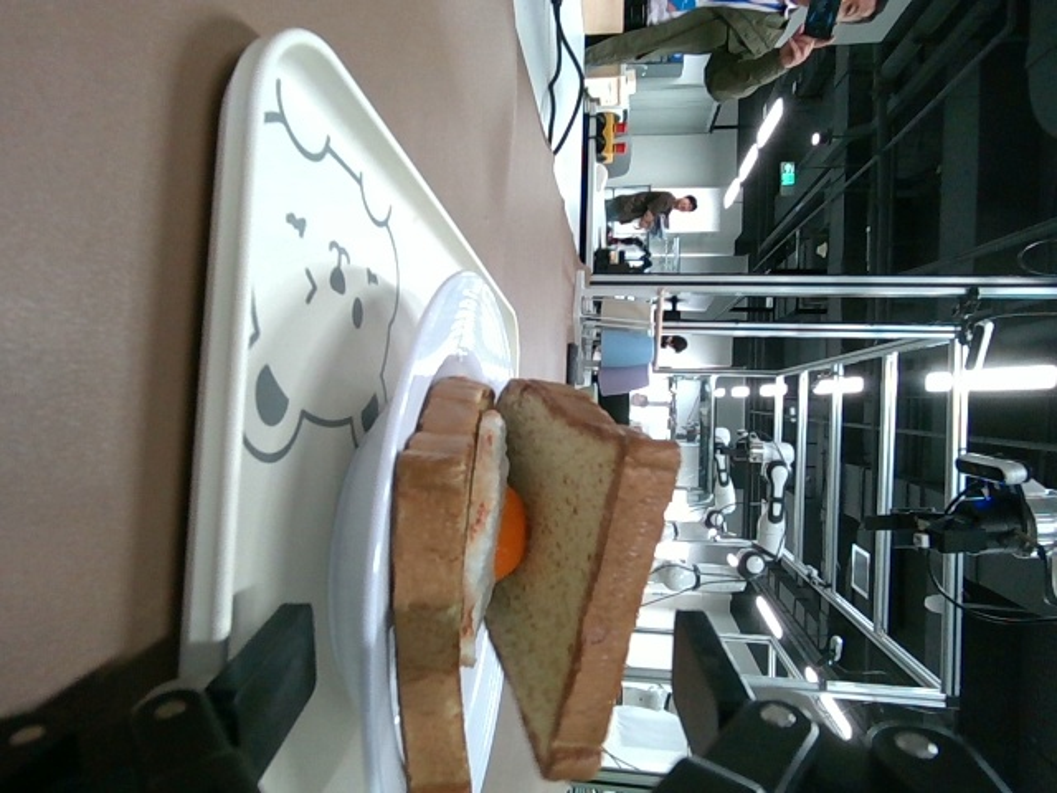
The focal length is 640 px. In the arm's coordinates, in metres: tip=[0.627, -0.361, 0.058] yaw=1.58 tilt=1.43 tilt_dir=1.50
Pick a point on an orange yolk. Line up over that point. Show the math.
Orange yolk: at (516, 527)
Going straight down, the gripper lands at: (407, 640)
Offset right in the picture ≈ 0.064 m
Offset up in the picture ≈ 0.007 m
Picture right, in the arm's axes = (cos(yaw), sin(yaw)) = (cos(1.58), sin(1.58)) = (-0.009, 1.000)
Picture up, in the arm's axes = (-sin(yaw), cos(yaw)) = (-1.000, -0.009)
Move = offset right · picture right + offset up · picture up = 0.064 · (-0.009, 1.000) + 0.007 · (-1.000, -0.009) = (-0.008, 0.064) m
Goal = tip + move = (0.627, -0.361) + (-0.008, 0.064) = (0.619, -0.297) m
Distance to move = √((-0.008)² + 0.064²) = 0.064 m
Lined up before the move (within 0.02 m)? 0.064 ≥ 0.02, so no
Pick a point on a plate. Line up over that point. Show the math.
Plate: at (459, 339)
Going straight down, the gripper lands at: (407, 640)
Offset right in the picture ≈ 0.079 m
Offset up in the picture ≈ 0.073 m
Picture right, in the arm's axes = (cos(yaw), sin(yaw)) = (cos(1.58), sin(1.58)) = (-0.009, 1.000)
Picture up, in the arm's axes = (-sin(yaw), cos(yaw)) = (-1.000, -0.009)
Move = offset right · picture right + offset up · picture up = 0.079 · (-0.009, 1.000) + 0.073 · (-1.000, -0.009) = (-0.074, 0.078) m
Goal = tip + move = (0.627, -0.361) + (-0.074, 0.078) = (0.553, -0.283) m
Distance to move = √((-0.074)² + 0.078²) = 0.108 m
Lined up before the move (within 0.02 m)? 0.108 ≥ 0.02, so no
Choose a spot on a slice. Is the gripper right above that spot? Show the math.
Slice: at (592, 479)
Going straight down, the gripper lands at: (407, 640)
Offset right in the picture ≈ 0.042 m
Offset up in the picture ≈ 0.033 m
Picture right, in the arm's axes = (cos(yaw), sin(yaw)) = (cos(1.58), sin(1.58)) = (-0.009, 1.000)
Picture up, in the arm's axes = (-sin(yaw), cos(yaw)) = (-1.000, -0.009)
Move = offset right · picture right + offset up · picture up = 0.042 · (-0.009, 1.000) + 0.033 · (-1.000, -0.009) = (-0.033, 0.042) m
Goal = tip + move = (0.627, -0.361) + (-0.033, 0.042) = (0.594, -0.319) m
Distance to move = √((-0.033)² + 0.042²) = 0.053 m
Lined up (within 0.02 m)? 0.053 ≥ 0.02, so no
